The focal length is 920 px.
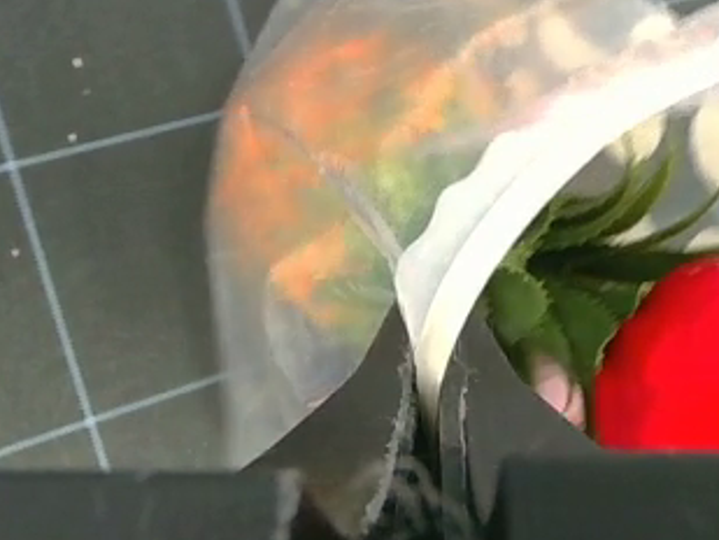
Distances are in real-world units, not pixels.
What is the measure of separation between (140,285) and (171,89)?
0.08m

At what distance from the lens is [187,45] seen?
396mm

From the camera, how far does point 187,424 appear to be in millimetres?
396

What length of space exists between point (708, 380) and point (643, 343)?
0.02 m

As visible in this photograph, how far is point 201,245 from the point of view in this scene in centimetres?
39.8

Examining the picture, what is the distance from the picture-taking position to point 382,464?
0.09m

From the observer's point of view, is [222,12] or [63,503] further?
[222,12]

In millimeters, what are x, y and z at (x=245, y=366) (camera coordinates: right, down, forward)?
(-48, 41, 401)

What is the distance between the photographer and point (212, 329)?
39.9 cm

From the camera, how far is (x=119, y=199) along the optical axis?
0.39 metres

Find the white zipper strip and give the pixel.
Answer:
(643,103)

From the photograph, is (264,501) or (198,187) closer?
(264,501)

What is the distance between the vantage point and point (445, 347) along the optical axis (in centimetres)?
11.4

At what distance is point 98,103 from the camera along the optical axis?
387mm

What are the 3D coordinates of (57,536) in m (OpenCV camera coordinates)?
(-0.011, 0.009, 0.035)

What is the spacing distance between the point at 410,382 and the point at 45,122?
12.31 inches

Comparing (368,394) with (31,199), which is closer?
(368,394)

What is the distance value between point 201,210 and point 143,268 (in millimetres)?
34
